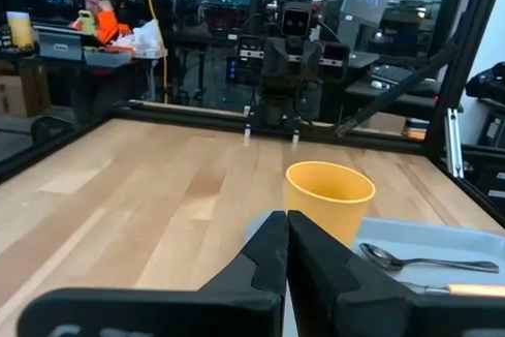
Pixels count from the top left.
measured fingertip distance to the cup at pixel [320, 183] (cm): 23.9
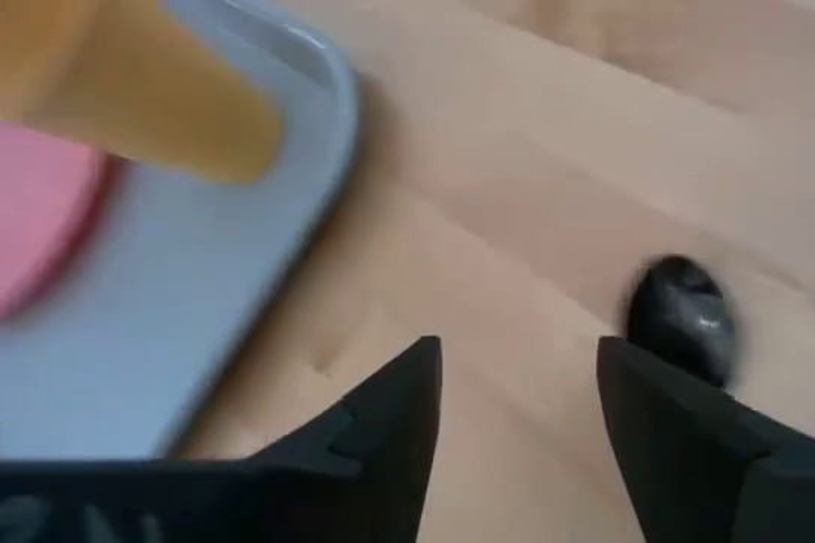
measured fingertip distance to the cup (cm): 19.1
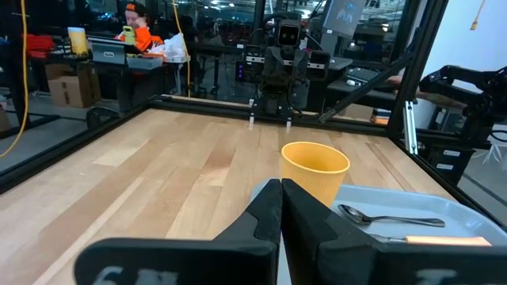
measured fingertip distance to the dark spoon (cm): 30.2
